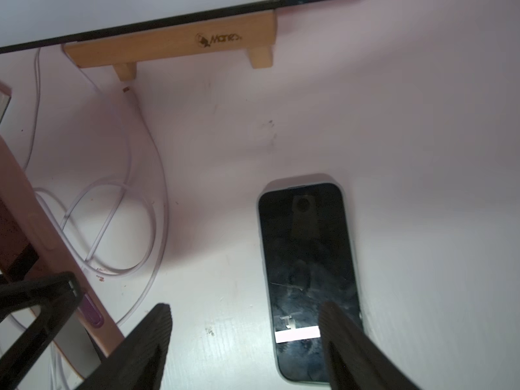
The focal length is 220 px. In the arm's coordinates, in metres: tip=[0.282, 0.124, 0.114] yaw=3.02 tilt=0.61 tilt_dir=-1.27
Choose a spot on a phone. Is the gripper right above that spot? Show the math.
Phone: at (307, 252)
Spot straight below the gripper: (275, 266)
Error right in the picture ≈ 0.028 m
Error up in the picture ≈ 0.011 m
Picture right, in the arm's axes = (cos(yaw), sin(yaw)) = (cos(3.02), sin(3.02)) = (-0.993, 0.121)
Picture up, in the arm's axes = (-sin(yaw), cos(yaw)) = (-0.121, -0.993)
Move = error right × picture right + error up × picture up = 0.028 × (-0.993, 0.121) + 0.011 × (-0.121, -0.993) = (-0.029, -0.008) m
Goal = tip + move = (0.282, 0.124) + (-0.029, -0.008) = (0.253, 0.116) m
Distance to move = √((-0.029)² + (-0.008)²) = 0.030 m
Lined up (within 0.02 m)? 0.030 ≥ 0.02, so no
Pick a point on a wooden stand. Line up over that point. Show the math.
Wooden stand: at (247, 31)
Spot straight below the gripper: (275, 266)
Error right in the picture ≈ -0.012 m
Error up in the picture ≈ 0.166 m
Picture right, in the arm's axes = (cos(yaw), sin(yaw)) = (cos(3.02), sin(3.02)) = (-0.993, 0.121)
Picture up, in the arm's axes = (-sin(yaw), cos(yaw)) = (-0.121, -0.993)
Move = error right × picture right + error up × picture up = -0.012 × (-0.993, 0.121) + 0.166 × (-0.121, -0.993) = (-0.008, -0.166) m
Goal = tip + move = (0.282, 0.124) + (-0.008, -0.166) = (0.274, -0.042) m
Distance to move = √((-0.008)² + (-0.166)²) = 0.166 m
Lined up before the move (within 0.02 m)? 0.166 ≥ 0.02, so no
